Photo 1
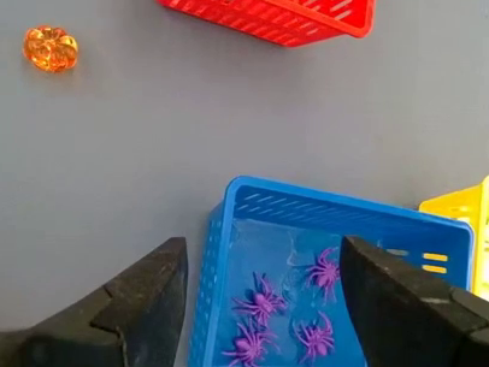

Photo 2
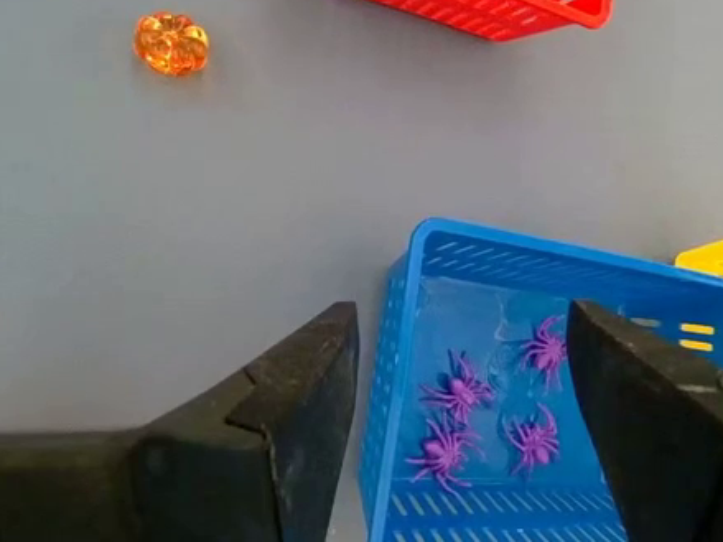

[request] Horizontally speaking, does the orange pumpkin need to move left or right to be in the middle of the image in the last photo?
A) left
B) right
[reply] B
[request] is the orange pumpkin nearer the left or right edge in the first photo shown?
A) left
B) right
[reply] A
